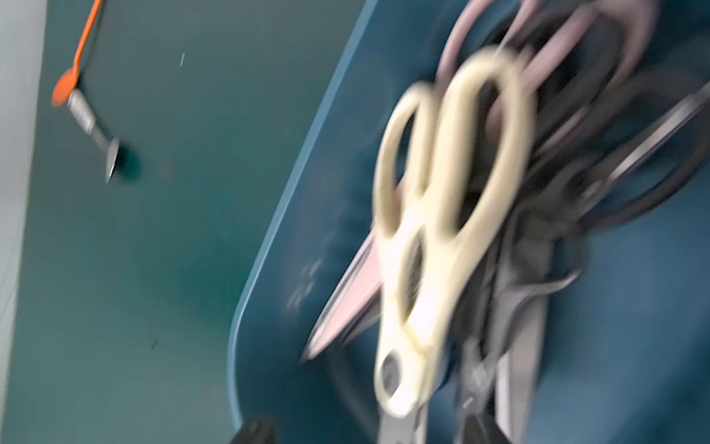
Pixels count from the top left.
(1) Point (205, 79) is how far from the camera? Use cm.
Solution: 36.3
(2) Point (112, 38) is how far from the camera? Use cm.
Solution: 49.0
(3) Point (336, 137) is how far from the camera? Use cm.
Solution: 19.2
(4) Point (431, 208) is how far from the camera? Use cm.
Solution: 16.3
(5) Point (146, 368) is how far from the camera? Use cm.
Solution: 38.3
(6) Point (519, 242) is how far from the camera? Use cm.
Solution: 16.7
